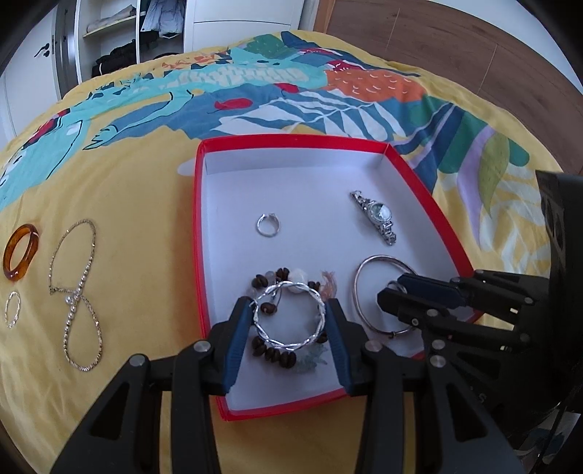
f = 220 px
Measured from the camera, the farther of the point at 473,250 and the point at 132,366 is the point at 473,250.
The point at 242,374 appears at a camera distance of 11.5 cm.
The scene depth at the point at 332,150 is 21.5 cm.
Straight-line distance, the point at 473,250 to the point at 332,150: 19.3 cm.
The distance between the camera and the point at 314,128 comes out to 27.0 cm.
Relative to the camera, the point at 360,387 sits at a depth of 6.4 cm.
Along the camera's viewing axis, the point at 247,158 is 20.0 cm out.
